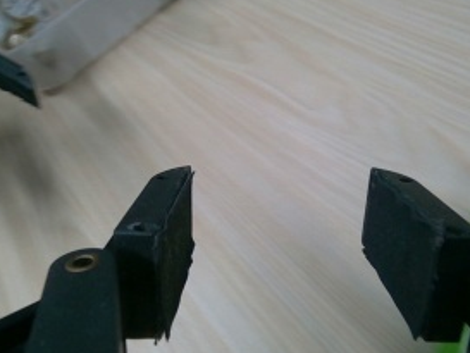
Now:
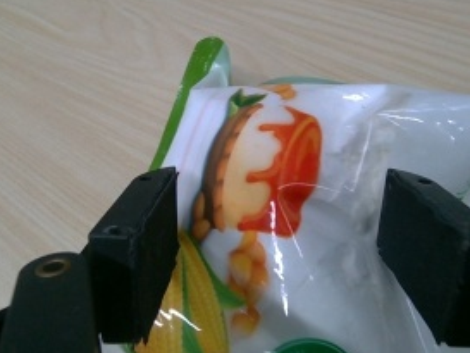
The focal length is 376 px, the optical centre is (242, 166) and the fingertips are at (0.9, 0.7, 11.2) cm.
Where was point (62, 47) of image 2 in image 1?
[306, 126]
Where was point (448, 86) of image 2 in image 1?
out of view
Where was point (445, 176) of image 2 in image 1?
out of view
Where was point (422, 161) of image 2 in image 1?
out of view
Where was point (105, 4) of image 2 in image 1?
[347, 85]
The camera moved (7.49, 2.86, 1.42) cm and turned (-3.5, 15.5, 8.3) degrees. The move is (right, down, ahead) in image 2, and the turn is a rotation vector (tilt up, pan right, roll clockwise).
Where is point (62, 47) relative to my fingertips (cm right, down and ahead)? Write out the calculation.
Match in image 1: (306, 126)
Lens distortion: small
Without the rotation = (306, 126) rotated by (3.5, -15.5, -8.3) degrees = (196, 101)
Parallax in x = 196 - 62 = 134 px
Pixels from centre = 196 - 242 = -46 px
Depth = (focal length * move right - pixels from centre * move ahead) / parallax = (376 * 7.49 - (-46) * 1.42) / 134 = (2816.24 - (-65.32)) / 134 = 2881.56 / 134 = 21.5 cm
Right of the camera = (x - centre x) * depth / focal length = (62 - 242) * 21.5 / 376 = -10.3 cm
Down from the camera = (y - centre y) * depth / focal length = (47 - 166) * 21.5 / 376 = -6.8 cm
From the fingertips = (right, down, depth) - fingertips = (-10.3, -6.8, 21.5) - (0.9, 0.7, 11.2) = (-11.2, -7.5, 10.3) cm
Between the fingers? no
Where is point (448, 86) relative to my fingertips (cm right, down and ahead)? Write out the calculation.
Match in image 1: out of view, so can't triangulate
Depth: about 16.4 cm
Right of the camera = (x - centre x) * depth / focal length = (448 - 242) * 16.4 / 376 = 9.0 cm
Down from the camera = (y - centre y) * depth / focal length = (86 - 166) * 16.4 / 376 = -3.5 cm
From the fingertips = (right, down, depth) - fingertips = (9.0, -3.5, 16.4) - (0.9, 0.7, 11.2) = (8.1, -4.2, 5.2) cm
Between the fingers? no
